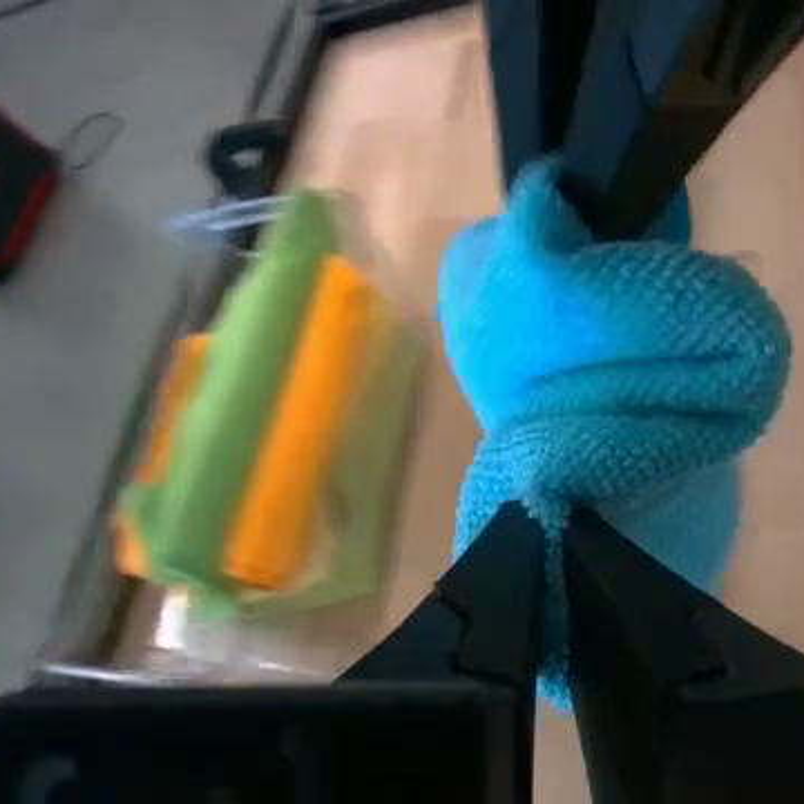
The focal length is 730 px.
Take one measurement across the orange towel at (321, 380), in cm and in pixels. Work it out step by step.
True size ≈ 15.8 cm
Endpoints: (253, 584), (358, 270)
Size in pixels = √((358 − 253)² + (584 − 270)²) = 331 px
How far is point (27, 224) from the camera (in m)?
2.31
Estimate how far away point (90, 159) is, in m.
2.42
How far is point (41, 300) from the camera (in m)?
2.18
